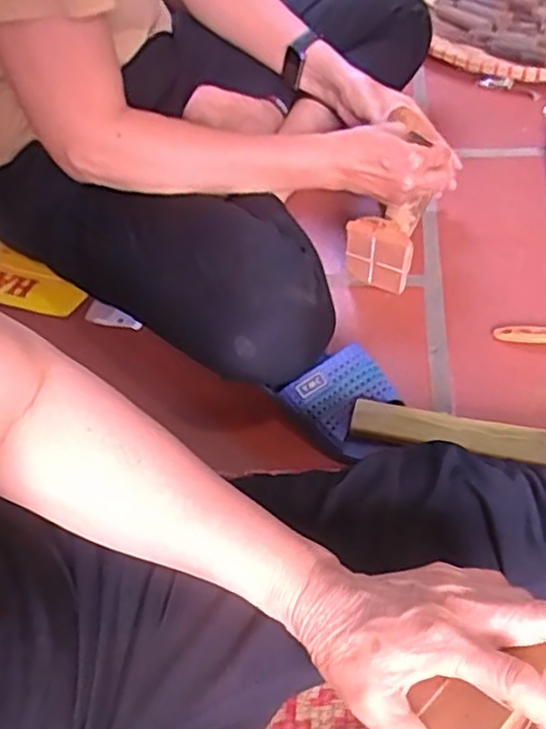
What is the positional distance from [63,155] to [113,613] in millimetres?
427

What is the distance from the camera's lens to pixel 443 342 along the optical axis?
70.9 cm

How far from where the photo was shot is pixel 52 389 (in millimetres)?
370

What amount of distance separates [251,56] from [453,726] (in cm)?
80.9

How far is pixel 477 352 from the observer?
693 mm

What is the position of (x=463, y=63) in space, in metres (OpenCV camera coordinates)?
(0.294, -0.428, 1.041)

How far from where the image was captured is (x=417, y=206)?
75.5 centimetres

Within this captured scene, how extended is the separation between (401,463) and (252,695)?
18.7 cm

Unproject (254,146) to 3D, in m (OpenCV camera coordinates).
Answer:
(-0.007, -0.196, 0.696)

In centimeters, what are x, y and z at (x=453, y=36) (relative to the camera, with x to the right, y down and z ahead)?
(30.0, -50.0, 112.7)

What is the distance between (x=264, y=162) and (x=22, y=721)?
0.535 m

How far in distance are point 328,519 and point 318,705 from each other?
0.160 meters

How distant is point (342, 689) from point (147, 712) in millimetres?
143

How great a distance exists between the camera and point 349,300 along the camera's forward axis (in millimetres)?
775

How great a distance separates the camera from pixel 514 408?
63.2 cm

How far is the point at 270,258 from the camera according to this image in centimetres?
58.5

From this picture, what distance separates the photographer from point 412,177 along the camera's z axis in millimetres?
686

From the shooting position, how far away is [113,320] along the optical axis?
30.62 inches
